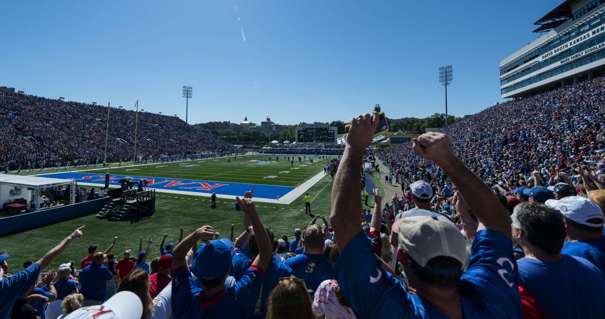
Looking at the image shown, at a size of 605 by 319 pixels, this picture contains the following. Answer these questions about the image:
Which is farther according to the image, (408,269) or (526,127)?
(526,127)

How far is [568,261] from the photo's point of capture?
1.72 metres

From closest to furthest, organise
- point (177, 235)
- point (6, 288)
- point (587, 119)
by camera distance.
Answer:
point (6, 288), point (177, 235), point (587, 119)

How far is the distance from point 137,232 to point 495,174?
1936 cm

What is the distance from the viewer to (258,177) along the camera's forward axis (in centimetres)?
3320

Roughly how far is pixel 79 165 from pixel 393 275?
5145cm

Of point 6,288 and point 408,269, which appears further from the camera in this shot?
point 6,288

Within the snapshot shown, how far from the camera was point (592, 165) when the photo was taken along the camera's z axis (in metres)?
10.4

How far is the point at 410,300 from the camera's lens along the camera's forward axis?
4.09ft

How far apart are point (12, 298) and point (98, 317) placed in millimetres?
2597

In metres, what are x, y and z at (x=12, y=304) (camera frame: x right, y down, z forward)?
(-2.78, 1.40, 2.98)

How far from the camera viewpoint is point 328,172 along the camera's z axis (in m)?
35.9

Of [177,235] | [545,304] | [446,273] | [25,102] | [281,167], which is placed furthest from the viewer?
[25,102]

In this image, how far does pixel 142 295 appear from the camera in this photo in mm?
2676

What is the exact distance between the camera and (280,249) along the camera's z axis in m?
5.73

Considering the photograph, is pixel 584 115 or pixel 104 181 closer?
pixel 584 115

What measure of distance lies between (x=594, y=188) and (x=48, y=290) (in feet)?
33.5

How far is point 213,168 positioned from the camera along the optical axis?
1599 inches

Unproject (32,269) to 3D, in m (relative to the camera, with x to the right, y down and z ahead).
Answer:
(-2.68, 1.09, 3.07)

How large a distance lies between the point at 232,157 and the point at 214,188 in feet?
127

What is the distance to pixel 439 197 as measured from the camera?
11671 millimetres

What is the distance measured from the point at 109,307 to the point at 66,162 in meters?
50.6

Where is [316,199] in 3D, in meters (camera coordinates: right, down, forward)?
(1.07, 2.94, 21.68)
